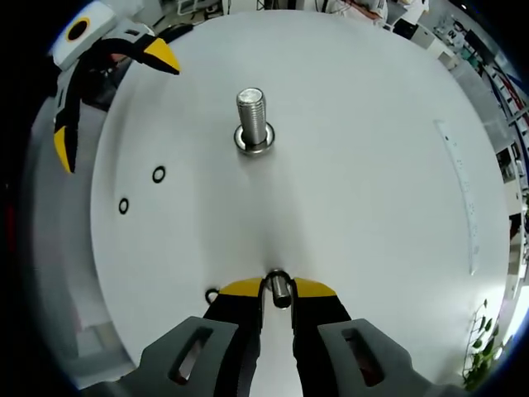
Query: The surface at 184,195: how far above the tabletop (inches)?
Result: Relative to the tabletop, the height of the surface at 184,195 is 0.0 inches.
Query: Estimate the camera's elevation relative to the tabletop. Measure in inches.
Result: The camera is 5.8 inches above the tabletop.
